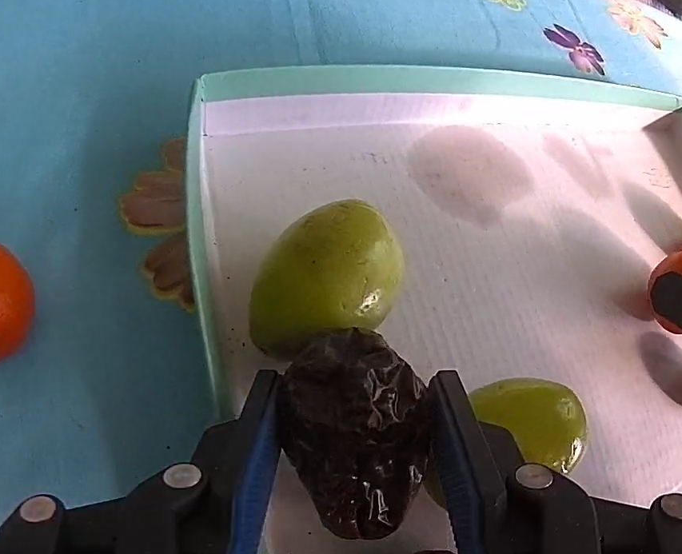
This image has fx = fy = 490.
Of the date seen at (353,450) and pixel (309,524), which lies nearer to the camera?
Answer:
The date seen at (353,450).
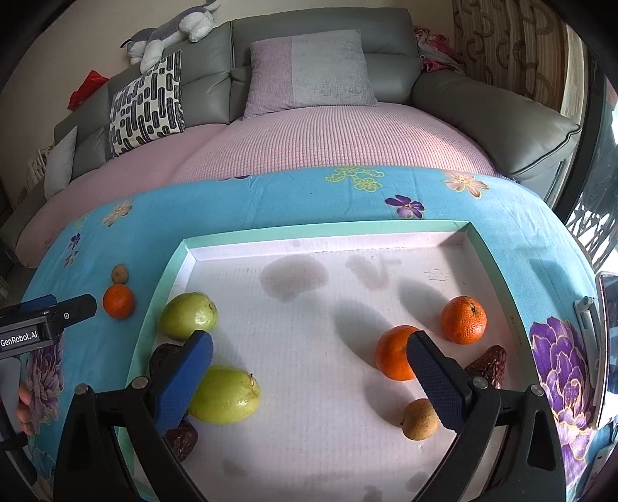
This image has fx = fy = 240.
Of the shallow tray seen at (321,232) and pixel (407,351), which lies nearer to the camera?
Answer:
Pixel (407,351).
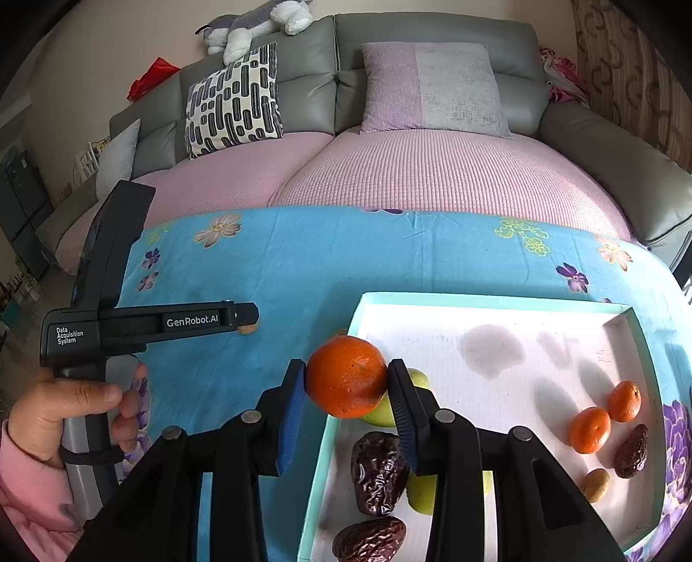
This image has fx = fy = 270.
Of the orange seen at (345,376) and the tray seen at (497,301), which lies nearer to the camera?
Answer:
The orange.
